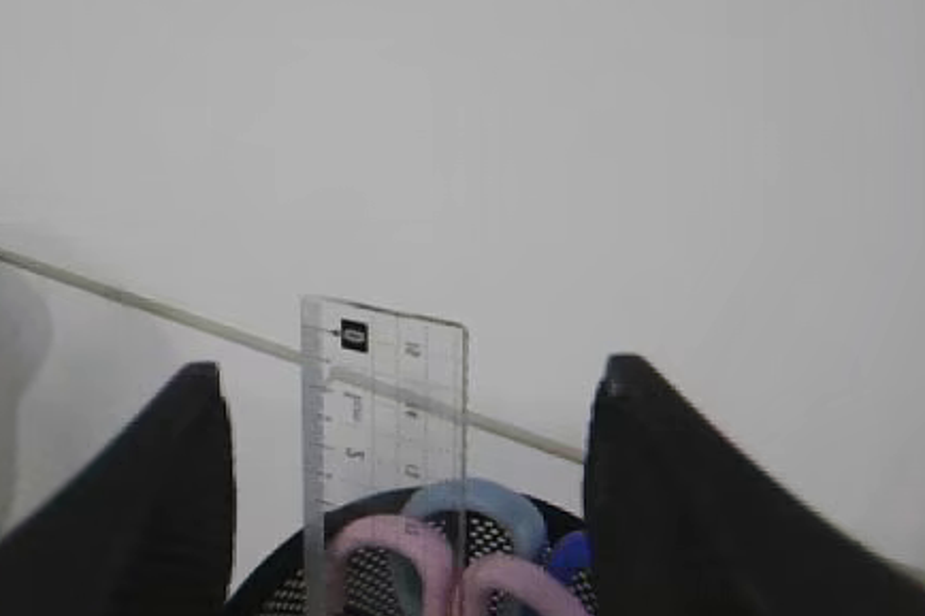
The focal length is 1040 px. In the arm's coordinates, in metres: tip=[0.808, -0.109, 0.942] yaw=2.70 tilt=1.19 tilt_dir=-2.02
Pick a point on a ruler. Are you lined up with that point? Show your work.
Ruler: pixel (384, 374)
Going straight down, the gripper lands at: (398, 593)
Offset right in the picture ~ -0.003 m
Offset up in the picture ~ 0.024 m
Picture right, in the arm's axes = (cos(yaw), sin(yaw)) = (cos(2.70), sin(2.70)) = (-0.904, 0.427)
Picture up, in the arm's axes = (-sin(yaw), cos(yaw)) = (-0.427, -0.904)
Move = offset right * picture right + offset up * picture up = -0.003 * (-0.904, 0.427) + 0.024 * (-0.427, -0.904) = (-0.008, -0.023) m
New position = tip + move = (0.808, -0.109) + (-0.008, -0.023) = (0.800, -0.132) m
Length of the move = sqrt((-0.008)**2 + (-0.023)**2) = 0.024 m
Lined up (within 0.02 m)? 0.024 >= 0.02, so no
